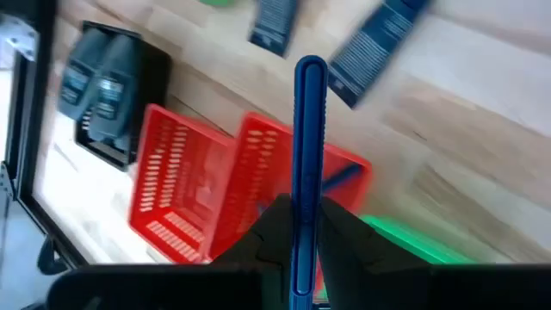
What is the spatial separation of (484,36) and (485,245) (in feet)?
0.509

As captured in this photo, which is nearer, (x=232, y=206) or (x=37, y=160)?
(x=232, y=206)

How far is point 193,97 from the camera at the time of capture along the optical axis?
0.330 metres

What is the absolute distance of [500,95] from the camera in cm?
19.6

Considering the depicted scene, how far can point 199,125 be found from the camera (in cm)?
26.3

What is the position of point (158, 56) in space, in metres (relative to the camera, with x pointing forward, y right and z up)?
(0.314, -0.135, 0.115)

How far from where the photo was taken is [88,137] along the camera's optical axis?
0.368 metres

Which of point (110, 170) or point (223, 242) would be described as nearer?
point (223, 242)

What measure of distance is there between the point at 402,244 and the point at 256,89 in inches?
7.71

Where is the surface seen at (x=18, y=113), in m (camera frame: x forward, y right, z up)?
(0.513, -0.482, 0.083)

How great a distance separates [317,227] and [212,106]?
25.5cm

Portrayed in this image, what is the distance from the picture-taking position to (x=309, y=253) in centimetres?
9.5

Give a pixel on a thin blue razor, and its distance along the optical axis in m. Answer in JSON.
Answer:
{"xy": [309, 163], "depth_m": 0.090}

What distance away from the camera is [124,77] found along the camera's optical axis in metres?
0.291

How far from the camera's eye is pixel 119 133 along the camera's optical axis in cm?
30.6

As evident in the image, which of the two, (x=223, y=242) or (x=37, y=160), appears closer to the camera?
(x=223, y=242)

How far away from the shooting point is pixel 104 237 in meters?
0.456

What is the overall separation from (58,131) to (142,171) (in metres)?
0.302
